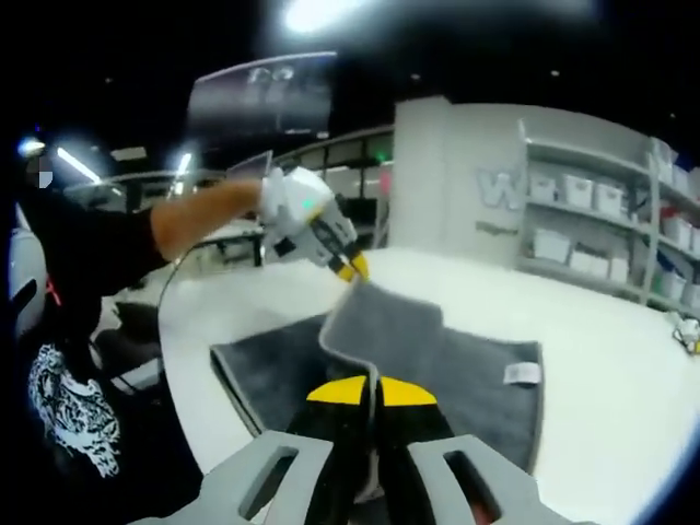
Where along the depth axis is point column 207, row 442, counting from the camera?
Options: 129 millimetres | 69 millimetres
129 millimetres

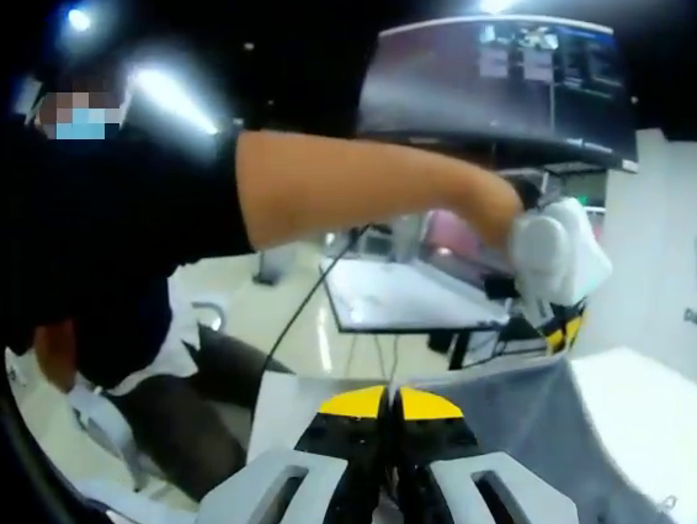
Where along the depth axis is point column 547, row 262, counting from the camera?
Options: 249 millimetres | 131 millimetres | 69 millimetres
131 millimetres

